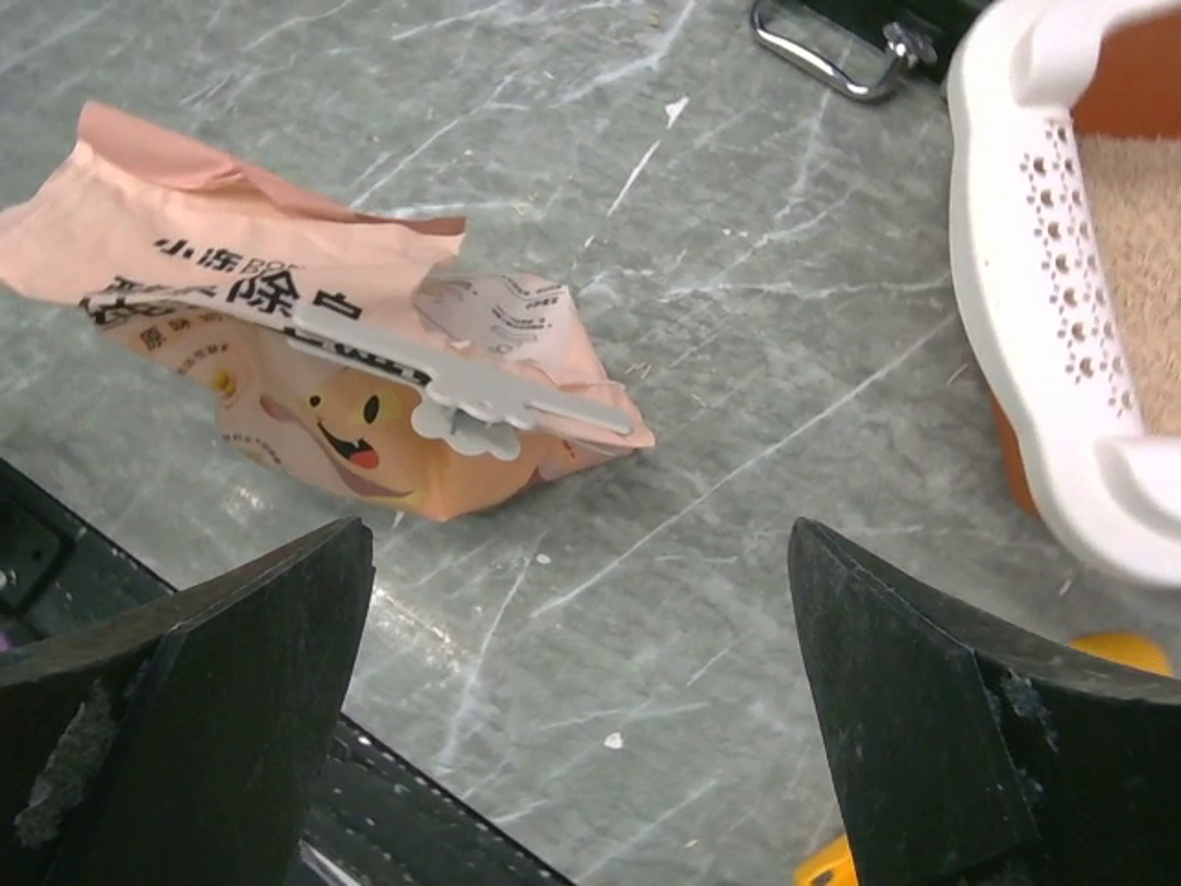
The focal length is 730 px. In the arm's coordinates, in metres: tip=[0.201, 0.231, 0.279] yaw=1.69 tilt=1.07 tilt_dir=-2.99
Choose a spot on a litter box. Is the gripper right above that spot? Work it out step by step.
Litter box: at (1047, 74)
Spot straight below the gripper: (633, 561)
Error right in the picture ≈ 0.194 m
Error up in the picture ≈ 0.212 m
Picture right, in the arm's axes = (cos(yaw), sin(yaw)) = (cos(1.69), sin(1.69)) = (-0.119, 0.993)
Picture up, in the arm's axes = (-sin(yaw), cos(yaw)) = (-0.993, -0.119)
Move = error right × picture right + error up × picture up = 0.194 × (-0.119, 0.993) + 0.212 × (-0.993, -0.119) = (-0.234, 0.167) m
Target = tip + move = (0.201, 0.231) + (-0.234, 0.167) = (-0.033, 0.398) m
Distance to move = √((-0.234)² + 0.167²) = 0.287 m
Lined up (within 0.02 m)? 0.287 ≥ 0.02, so no
